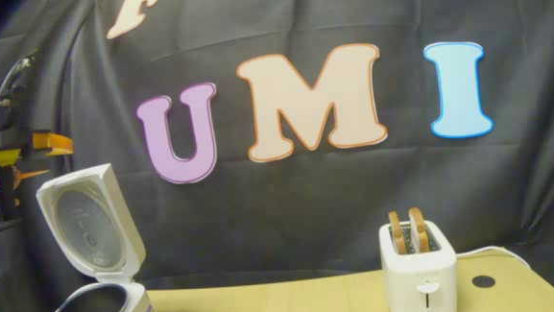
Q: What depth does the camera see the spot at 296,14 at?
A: 30.6 inches.
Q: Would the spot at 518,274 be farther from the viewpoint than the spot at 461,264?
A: Nope.
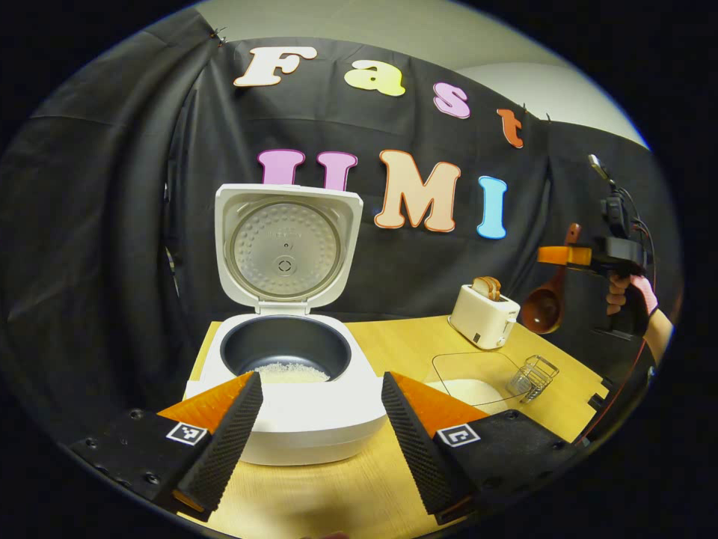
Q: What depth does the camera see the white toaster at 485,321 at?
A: 23.5 inches.
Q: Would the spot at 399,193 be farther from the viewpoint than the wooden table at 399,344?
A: Yep.
